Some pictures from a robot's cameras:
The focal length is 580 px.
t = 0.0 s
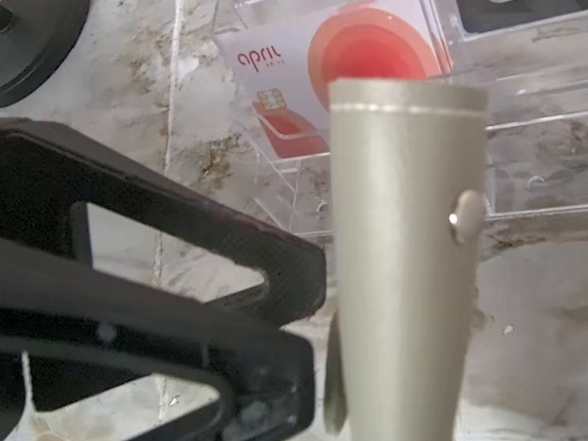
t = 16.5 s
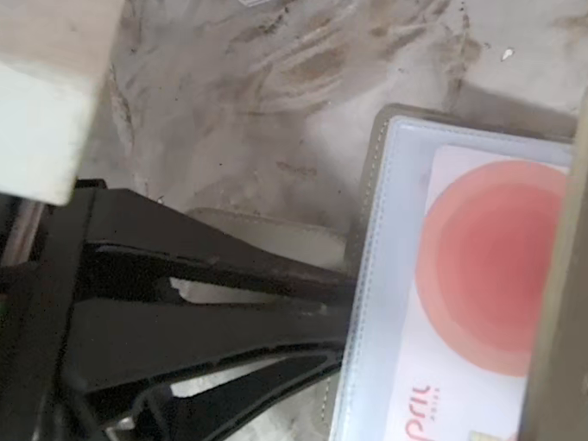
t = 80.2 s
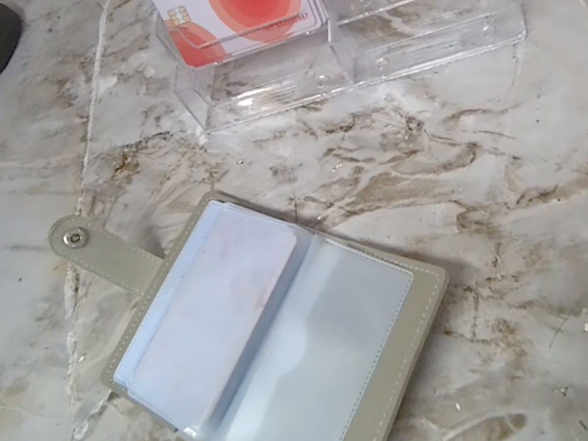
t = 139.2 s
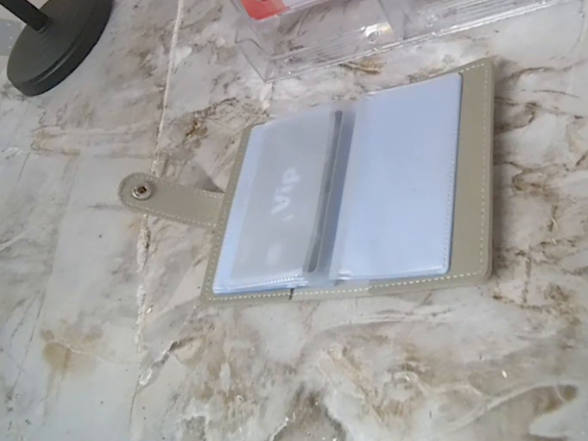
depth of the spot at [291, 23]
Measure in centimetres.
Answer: 38.4 centimeters
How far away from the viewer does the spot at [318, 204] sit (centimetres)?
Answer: 28.8 centimeters
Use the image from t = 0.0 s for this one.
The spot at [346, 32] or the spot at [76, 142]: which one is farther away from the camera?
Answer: The spot at [346, 32]
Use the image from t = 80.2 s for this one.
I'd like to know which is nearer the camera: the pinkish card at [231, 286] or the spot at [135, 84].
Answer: The pinkish card at [231, 286]
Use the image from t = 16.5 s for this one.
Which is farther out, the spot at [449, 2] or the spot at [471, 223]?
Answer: The spot at [449, 2]
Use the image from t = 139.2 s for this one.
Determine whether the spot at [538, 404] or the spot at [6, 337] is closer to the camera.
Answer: The spot at [538, 404]
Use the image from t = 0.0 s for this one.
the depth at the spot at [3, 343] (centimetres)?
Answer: 9.3 centimeters
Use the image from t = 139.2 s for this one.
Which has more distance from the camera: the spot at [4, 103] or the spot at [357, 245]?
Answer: The spot at [4, 103]
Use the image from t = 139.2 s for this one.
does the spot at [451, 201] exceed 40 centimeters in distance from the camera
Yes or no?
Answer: No
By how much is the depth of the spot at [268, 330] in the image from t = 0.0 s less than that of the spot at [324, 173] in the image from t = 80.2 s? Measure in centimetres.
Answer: 20.7 centimeters
